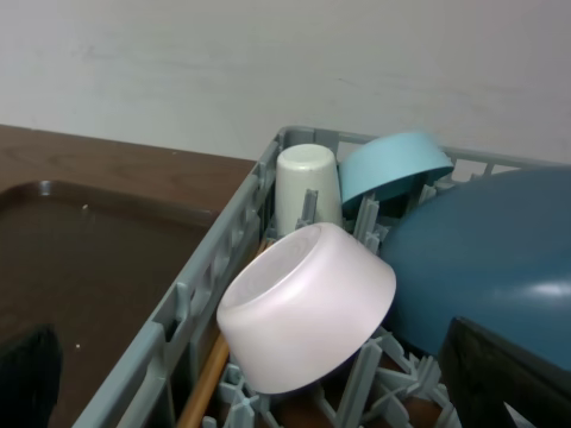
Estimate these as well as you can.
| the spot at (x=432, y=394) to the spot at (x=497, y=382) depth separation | 0.196 metres. |
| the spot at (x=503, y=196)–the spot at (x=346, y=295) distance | 0.170 metres. |
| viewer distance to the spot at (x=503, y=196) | 0.305 metres. |
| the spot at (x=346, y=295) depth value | 0.210 metres. |
